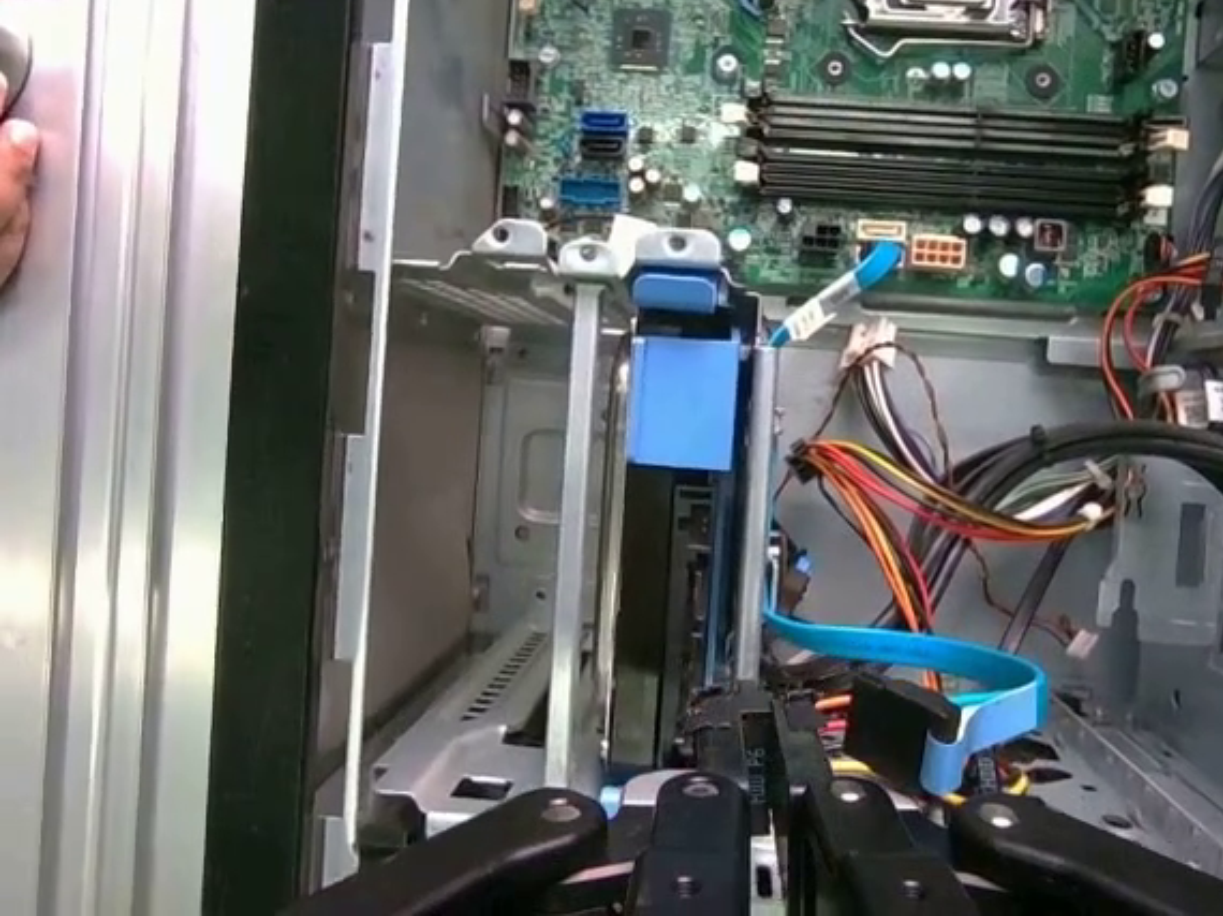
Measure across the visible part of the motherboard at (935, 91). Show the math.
Actual size ≈ 24.6 cm
Edge pixels: (508, 77), (1179, 99)
Apparent size = √((1179 − 508)² + (99 − 77)²) = 671 px
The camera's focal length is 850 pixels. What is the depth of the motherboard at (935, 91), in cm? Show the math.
Depth = focal length × actual size ÷ apparent size = 850 × 24.6 ÷ 671 = 31.2 cm
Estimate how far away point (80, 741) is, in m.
0.345
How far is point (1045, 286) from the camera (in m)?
0.312
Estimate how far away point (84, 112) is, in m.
0.345
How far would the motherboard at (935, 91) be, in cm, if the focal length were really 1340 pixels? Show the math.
Depth = focal length × actual size ÷ apparent size = 1340 × 24.6 ÷ 671 = 49.1 cm
